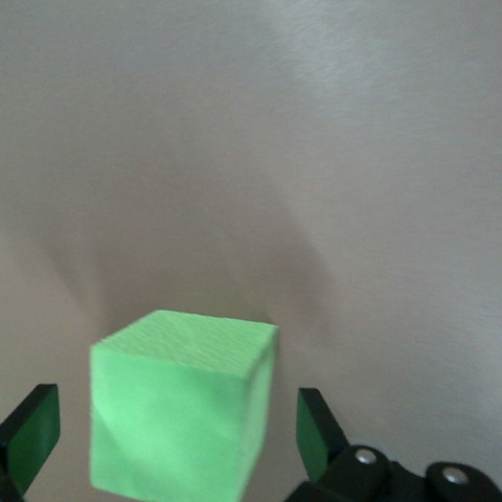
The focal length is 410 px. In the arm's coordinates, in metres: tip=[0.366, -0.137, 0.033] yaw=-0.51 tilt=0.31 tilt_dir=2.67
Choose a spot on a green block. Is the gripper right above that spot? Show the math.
Green block: pixel (180, 413)
Where the gripper would land: (178, 408)
Gap right in the picture ~ 0.007 m
Gap up in the picture ~ 0.006 m
Picture right, in the arm's axes = (cos(yaw), sin(yaw)) = (cos(-0.51), sin(-0.51)) = (0.873, -0.488)
Picture up, in the arm's axes = (-sin(yaw), cos(yaw)) = (0.488, 0.873)
Move = gap right * picture right + gap up * picture up = 0.007 * (0.873, -0.488) + 0.006 * (0.488, 0.873) = (0.009, 0.002) m
Goal = tip + move = (0.366, -0.137) + (0.009, 0.002) = (0.375, -0.135) m
Distance to move = sqrt(0.009**2 + 0.002**2) = 0.009 m
Lined up (within 0.02 m)? 0.009 < 0.02, so yes
